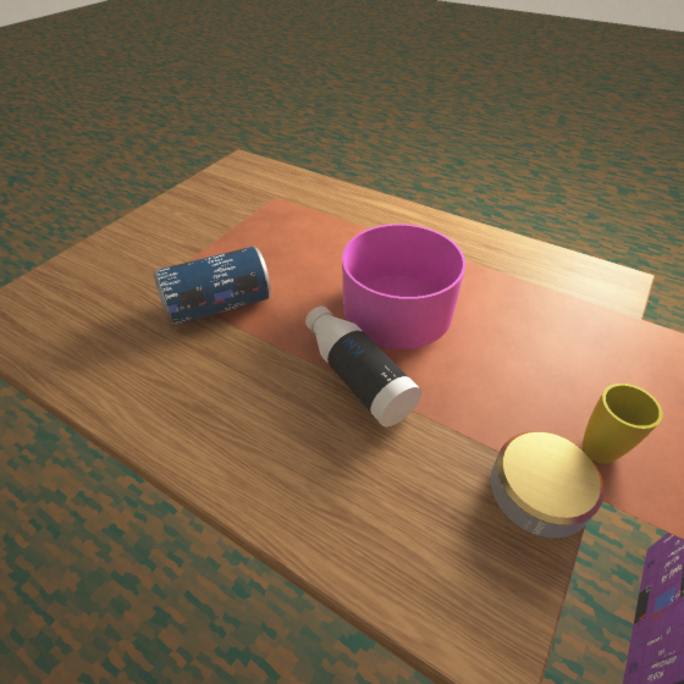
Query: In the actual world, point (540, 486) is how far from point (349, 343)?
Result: 211 millimeters
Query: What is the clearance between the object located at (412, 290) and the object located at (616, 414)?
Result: 170 millimeters
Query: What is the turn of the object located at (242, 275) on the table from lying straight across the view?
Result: 23 degrees
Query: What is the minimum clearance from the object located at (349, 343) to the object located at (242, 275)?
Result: 66 millimeters
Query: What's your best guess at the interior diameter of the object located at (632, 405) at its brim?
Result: 41 millimeters
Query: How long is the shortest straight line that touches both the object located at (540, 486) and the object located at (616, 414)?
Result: 17 millimeters
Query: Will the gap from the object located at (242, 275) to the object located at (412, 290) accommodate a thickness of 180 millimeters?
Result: no
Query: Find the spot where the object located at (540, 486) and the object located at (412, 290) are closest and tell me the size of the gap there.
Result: 149 millimeters
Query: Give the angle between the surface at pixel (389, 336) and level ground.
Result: 88 degrees
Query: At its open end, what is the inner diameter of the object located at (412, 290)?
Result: 130 millimeters
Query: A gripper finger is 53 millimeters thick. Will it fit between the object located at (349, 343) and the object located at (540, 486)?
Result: yes
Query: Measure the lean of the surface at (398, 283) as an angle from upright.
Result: 90 degrees
